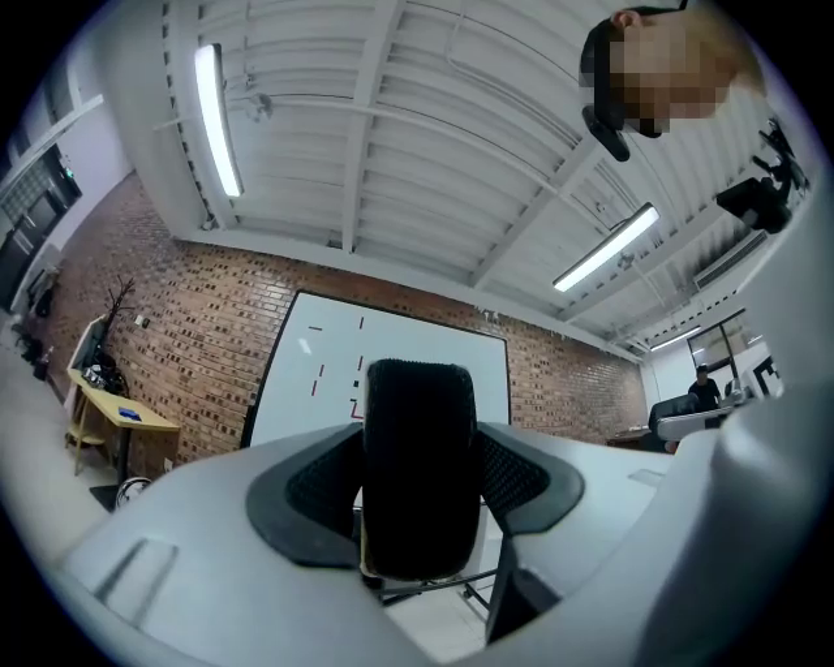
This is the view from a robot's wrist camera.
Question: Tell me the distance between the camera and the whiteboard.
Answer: 0.763 meters

